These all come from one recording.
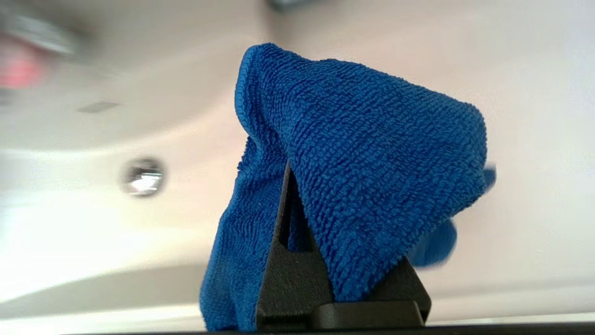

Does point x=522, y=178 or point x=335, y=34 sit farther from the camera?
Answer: I'd go with point x=335, y=34.
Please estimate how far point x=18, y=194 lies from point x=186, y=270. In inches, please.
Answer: I'd say 15.4 inches.
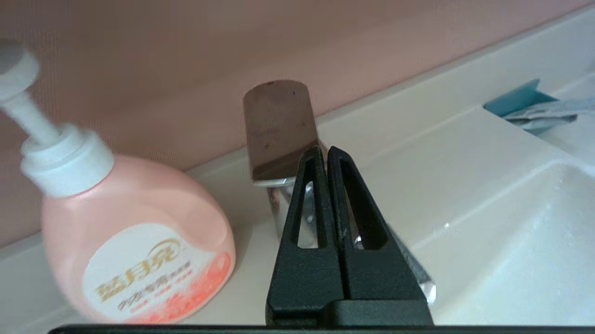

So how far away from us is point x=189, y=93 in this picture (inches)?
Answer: Maybe 9.5 inches.
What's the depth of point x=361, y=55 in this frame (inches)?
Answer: Roughly 11.9 inches.
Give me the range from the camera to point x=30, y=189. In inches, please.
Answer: Estimated at 9.1 inches.
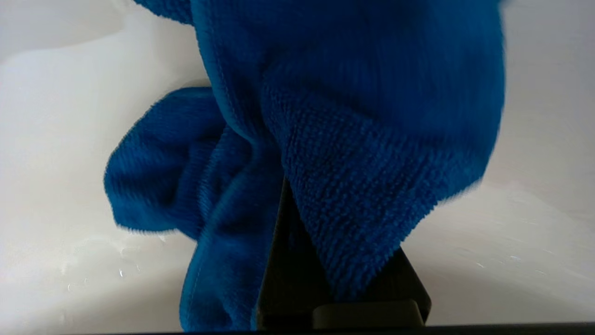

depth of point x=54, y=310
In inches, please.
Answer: Close to 7.1 inches.
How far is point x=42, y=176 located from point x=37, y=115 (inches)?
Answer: Close to 1.2 inches.
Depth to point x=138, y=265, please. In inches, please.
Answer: 7.0 inches or so.
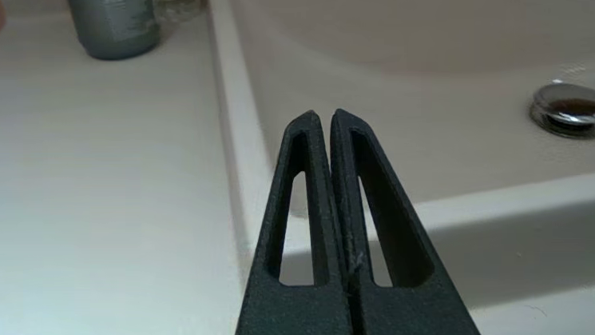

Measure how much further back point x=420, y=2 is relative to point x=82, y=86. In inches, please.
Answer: Looks like 2.9 inches.
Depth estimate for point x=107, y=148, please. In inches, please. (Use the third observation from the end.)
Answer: Close to 6.5 inches.
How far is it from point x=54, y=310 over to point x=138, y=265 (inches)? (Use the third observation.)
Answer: approx 2.3 inches
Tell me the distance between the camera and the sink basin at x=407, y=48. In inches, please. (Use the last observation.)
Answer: The sink basin at x=407, y=48 sits about 20.3 inches away.
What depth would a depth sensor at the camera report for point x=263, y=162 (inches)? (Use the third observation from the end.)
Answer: Roughly 5.6 inches.
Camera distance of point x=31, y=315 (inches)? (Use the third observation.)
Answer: Maybe 7.0 inches.
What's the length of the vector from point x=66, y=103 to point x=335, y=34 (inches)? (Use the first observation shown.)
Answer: Around 17.4 inches, point to point.
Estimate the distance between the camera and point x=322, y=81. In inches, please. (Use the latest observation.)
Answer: It's about 19.3 inches away.
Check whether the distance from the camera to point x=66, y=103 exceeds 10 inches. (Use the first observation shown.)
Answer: Yes
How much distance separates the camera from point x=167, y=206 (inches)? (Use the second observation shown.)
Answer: About 7.6 inches.
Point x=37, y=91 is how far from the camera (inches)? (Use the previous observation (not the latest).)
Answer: About 5.5 inches.
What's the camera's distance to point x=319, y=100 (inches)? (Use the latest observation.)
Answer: I'd say 18.2 inches.
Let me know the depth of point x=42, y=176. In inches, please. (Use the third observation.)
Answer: 6.1 inches from the camera.
